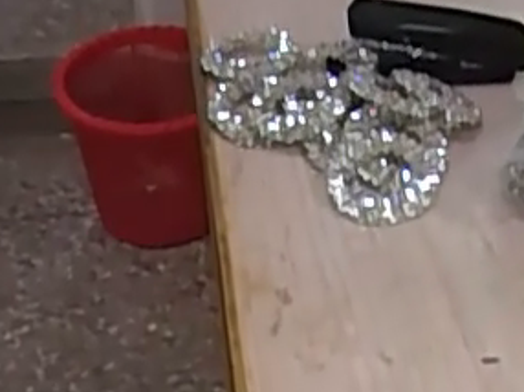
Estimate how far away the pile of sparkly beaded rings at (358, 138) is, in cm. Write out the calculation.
Opposite edges: (203, 53), (433, 201)
Real size ~ 15.4 cm
Size in pixels = sqrt((433 - 203)**2 + (201 - 53)**2) = 274 px
Focal length ~ 1060 px
Distance = focal length * real size / size in pixels = 1060 * 15.4 / 274 = 59.6 cm
